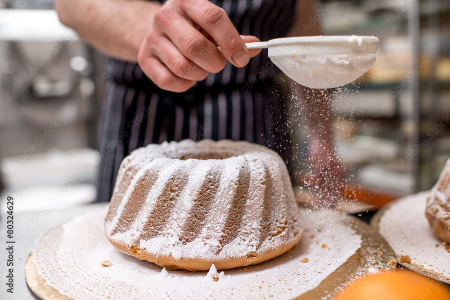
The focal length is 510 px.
range to the golden cake crust at (203, 206):
57 cm
the spot at pixel (232, 252) depth from viewpoint:
55 cm
the white plastic sieve camera range:
51 cm
camera range to the spot at pixel (167, 236):
56 cm
the spot at pixel (443, 224) distance from lens:
61 cm
the spot at pixel (304, 158) depth:
60 cm
